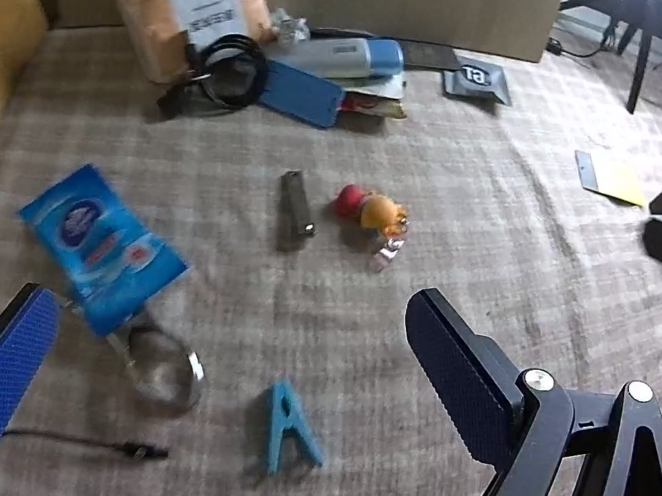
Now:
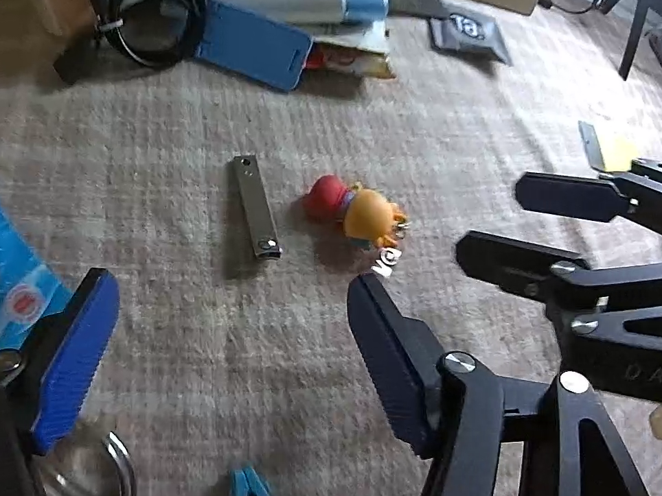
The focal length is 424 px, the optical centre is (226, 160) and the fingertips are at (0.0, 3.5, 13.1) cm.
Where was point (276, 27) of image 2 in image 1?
[318, 80]
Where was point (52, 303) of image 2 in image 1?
[158, 256]
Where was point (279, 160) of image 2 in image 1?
[318, 175]
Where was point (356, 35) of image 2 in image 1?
[378, 86]
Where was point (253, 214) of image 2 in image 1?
[298, 210]
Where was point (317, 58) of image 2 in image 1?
[349, 103]
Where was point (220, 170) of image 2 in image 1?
[276, 180]
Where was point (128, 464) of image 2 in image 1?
[197, 376]
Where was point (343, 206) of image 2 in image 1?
[360, 205]
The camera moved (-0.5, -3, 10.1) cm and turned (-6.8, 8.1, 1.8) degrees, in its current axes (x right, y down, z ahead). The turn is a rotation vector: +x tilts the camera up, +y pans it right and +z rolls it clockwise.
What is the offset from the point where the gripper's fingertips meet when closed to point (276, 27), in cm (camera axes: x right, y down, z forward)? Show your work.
Same point in image 1: (318, 80)
Lens distortion: too large to triangulate
Depth by eye: about 26.2 cm
Right of the camera: about 3.2 cm
Down from the camera: about -8.6 cm
Offset = (right, down, depth) - fingertips = (3.2, -8.6, 26.2) - (0.0, 3.5, 13.1) = (3.2, -12.1, 13.1) cm
If I closed now, would that point be between the fingertips? no
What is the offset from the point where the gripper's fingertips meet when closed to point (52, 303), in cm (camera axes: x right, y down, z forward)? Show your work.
Same point in image 1: (158, 256)
Lens distortion: too large to triangulate
Depth by eye: about 16.0 cm
Right of the camera: about -7.3 cm
Down from the camera: about 6.0 cm
Offset = (right, down, depth) - fingertips = (-7.3, 6.0, 16.0) - (0.0, 3.5, 13.1) = (-7.3, 2.5, 2.9) cm
If I closed now, would that point be between the fingertips? no
